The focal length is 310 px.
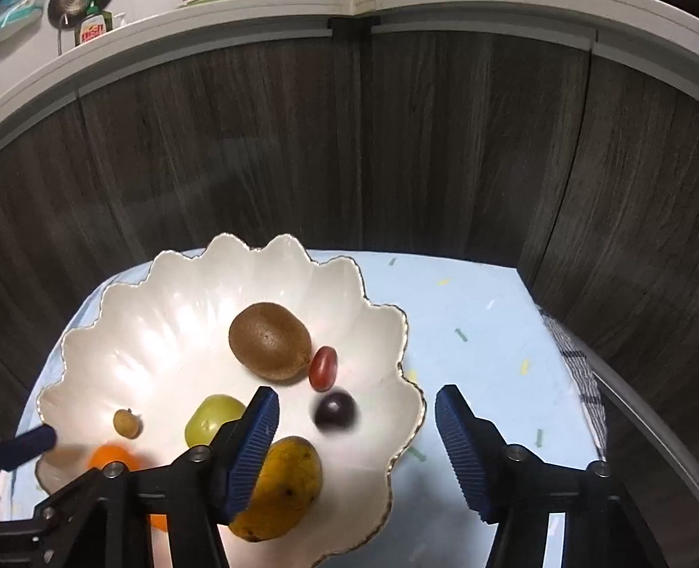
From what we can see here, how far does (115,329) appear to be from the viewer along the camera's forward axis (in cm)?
22.3

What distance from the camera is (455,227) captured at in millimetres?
430

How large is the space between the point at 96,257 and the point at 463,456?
1.774 ft

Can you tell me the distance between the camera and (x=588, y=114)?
7.80 inches

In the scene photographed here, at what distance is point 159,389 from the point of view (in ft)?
0.73

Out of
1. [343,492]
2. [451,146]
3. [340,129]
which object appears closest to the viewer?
[343,492]

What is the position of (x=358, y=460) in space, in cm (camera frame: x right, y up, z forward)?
(0.5, -10.3, 16.4)

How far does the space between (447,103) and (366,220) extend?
32.7 centimetres

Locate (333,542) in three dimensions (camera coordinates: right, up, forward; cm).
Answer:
(-0.8, -11.8, 10.8)

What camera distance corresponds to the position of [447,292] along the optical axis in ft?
0.99

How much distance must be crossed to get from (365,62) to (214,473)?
56.1 cm

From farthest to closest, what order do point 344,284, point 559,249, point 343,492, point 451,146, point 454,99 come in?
point 451,146 → point 454,99 → point 559,249 → point 344,284 → point 343,492

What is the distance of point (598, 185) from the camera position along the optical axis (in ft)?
0.72

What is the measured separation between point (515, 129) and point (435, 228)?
211 mm

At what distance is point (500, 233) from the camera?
0.36m

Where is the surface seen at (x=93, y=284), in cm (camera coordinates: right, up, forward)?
(-42.7, 0.9, 39.6)

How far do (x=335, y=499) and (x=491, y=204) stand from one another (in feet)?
1.17

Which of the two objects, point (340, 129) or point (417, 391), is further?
point (340, 129)

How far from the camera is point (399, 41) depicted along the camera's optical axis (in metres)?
0.35

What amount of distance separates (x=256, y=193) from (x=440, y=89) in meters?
0.33

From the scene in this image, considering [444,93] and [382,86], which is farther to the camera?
[382,86]

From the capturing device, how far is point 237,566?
0.11m

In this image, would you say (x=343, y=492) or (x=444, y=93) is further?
(x=444, y=93)
